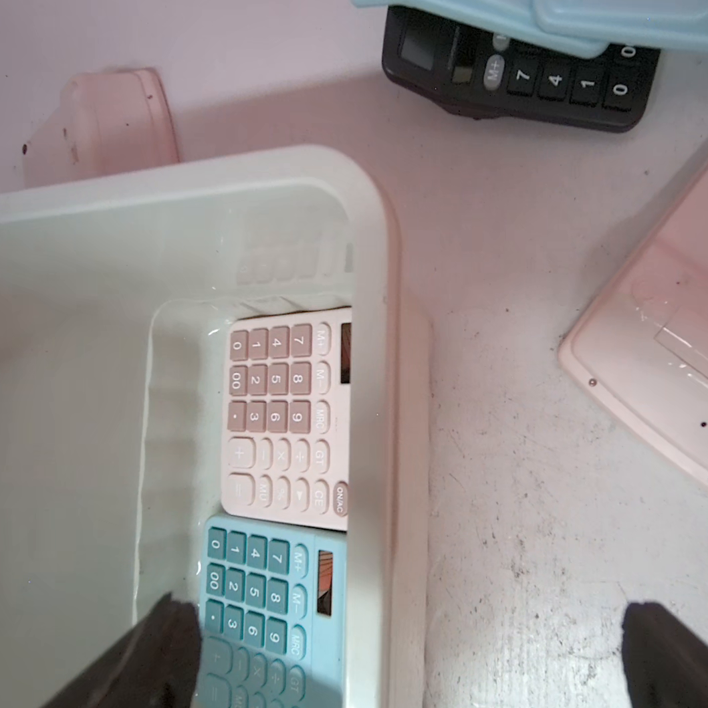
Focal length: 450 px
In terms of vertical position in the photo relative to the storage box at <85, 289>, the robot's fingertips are further down.
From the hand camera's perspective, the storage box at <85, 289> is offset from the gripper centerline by 2 centimeters up.
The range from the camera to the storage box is 24 centimeters.
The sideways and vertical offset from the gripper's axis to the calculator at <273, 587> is 9 centimeters left and 13 centimeters down.
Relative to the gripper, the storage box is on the left.
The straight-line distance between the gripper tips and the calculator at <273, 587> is 20 centimeters.
